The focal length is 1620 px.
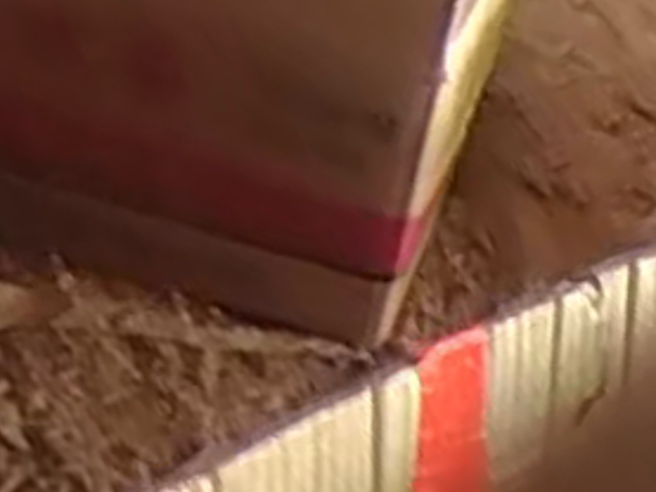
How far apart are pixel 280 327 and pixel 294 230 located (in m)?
0.065

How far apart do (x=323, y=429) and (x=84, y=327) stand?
17.37 inches

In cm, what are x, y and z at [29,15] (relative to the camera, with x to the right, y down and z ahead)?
(-17.5, -13.6, 95.0)

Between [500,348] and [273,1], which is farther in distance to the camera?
[273,1]

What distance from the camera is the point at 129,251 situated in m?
1.006

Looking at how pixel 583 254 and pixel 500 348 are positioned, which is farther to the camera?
pixel 583 254

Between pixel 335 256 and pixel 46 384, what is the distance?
7.46 inches

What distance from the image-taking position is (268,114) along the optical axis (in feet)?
3.159

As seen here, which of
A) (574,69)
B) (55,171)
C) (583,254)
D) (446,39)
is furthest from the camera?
(574,69)

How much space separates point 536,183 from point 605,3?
343mm

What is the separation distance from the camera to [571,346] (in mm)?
644

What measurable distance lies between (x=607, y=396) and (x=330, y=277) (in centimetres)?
34.0

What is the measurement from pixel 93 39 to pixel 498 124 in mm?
423

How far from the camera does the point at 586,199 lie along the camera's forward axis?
123.7 cm

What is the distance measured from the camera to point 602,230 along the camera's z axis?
1216 mm

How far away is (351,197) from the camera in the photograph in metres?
0.967

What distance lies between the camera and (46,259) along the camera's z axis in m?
1.007

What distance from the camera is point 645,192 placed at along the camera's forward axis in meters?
1.267

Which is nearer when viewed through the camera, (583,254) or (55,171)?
(55,171)

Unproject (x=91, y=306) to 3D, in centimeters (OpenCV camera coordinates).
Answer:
(-14.3, 3.6, 99.1)

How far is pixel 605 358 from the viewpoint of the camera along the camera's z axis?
0.671 meters

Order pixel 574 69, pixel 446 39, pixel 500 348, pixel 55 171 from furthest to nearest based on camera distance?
pixel 574 69
pixel 55 171
pixel 446 39
pixel 500 348

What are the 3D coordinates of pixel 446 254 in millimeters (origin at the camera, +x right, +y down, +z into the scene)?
(81, 6, 1112)
